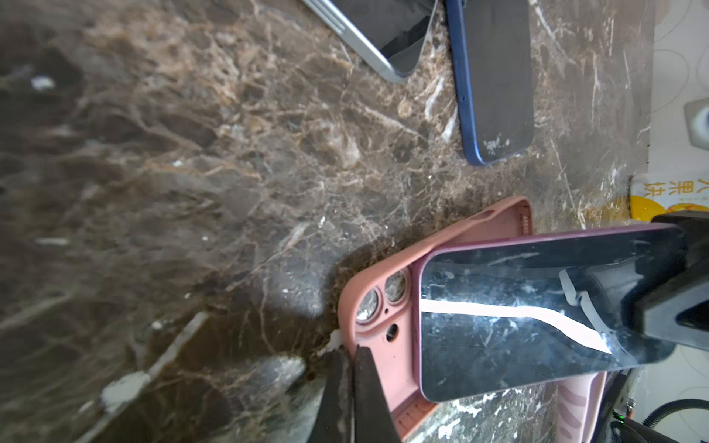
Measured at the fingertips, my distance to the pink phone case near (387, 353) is 2.3 cm.
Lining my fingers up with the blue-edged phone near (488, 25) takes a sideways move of 7.4 cm to the right.
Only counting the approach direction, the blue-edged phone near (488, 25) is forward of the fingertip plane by 9.8 cm.
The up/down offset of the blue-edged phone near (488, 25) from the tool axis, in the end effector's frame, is 11.6 cm up.
